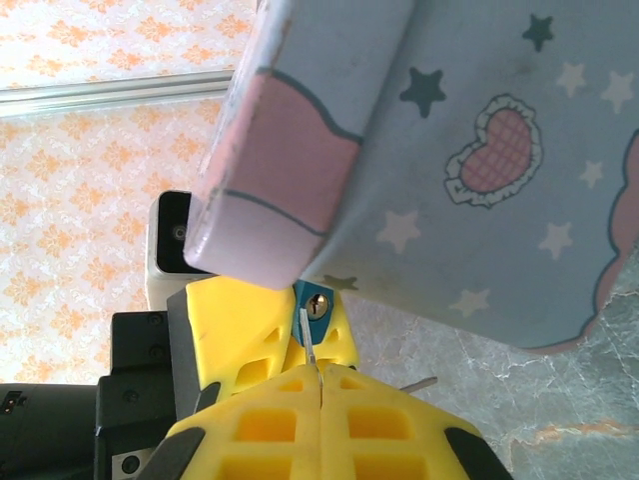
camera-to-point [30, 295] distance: 0.66 metres
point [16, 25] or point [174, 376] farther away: Point [16, 25]
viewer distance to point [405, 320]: 0.30 metres
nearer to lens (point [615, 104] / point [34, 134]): Point [615, 104]
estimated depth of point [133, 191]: 0.72 metres
